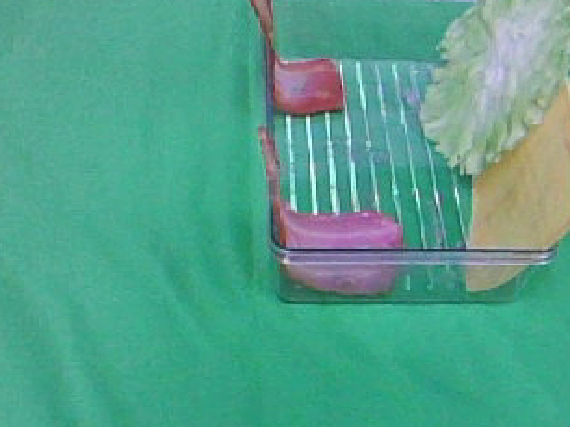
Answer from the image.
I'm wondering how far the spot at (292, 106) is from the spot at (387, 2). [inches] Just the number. 3.3
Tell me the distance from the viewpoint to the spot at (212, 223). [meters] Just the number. 0.465
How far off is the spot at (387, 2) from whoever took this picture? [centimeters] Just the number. 53.0
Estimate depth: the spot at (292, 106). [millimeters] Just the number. 516
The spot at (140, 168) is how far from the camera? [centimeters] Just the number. 48.4
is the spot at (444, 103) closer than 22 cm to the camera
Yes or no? no
